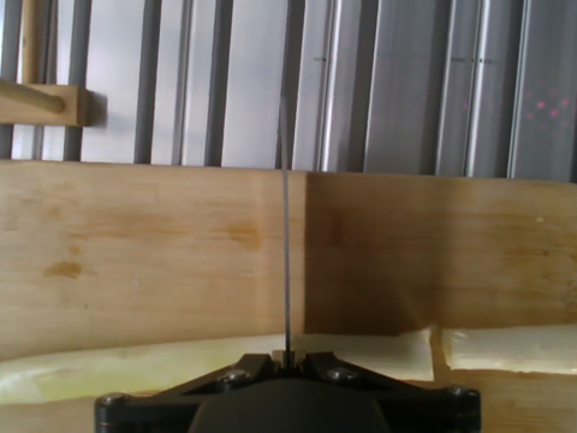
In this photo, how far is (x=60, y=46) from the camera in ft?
0.99

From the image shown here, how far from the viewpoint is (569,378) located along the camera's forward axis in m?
0.28

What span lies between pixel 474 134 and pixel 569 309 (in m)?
0.10

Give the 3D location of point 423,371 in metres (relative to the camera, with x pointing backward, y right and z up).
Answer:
(-0.269, 0.067, -0.076)

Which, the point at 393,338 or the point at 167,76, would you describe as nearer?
the point at 393,338

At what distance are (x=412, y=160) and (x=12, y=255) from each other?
0.22 metres

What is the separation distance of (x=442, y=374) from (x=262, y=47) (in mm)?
198

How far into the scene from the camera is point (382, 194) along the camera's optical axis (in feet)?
0.93

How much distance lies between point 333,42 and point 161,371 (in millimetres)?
195

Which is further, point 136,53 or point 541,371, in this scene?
point 136,53

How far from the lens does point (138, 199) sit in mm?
289

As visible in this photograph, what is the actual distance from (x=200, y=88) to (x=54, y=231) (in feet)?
0.36

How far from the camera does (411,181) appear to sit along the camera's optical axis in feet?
0.92

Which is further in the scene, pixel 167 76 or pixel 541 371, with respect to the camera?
pixel 167 76

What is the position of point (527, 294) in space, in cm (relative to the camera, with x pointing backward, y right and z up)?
(-27.9, 12.3, -4.0)

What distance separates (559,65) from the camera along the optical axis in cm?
28.7

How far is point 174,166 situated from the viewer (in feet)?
0.95

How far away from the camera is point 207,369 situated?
0.914 ft

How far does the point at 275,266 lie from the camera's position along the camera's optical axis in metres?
0.29

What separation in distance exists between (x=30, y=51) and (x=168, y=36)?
76mm

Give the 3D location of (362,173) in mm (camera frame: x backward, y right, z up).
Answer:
(-284, 39, 22)
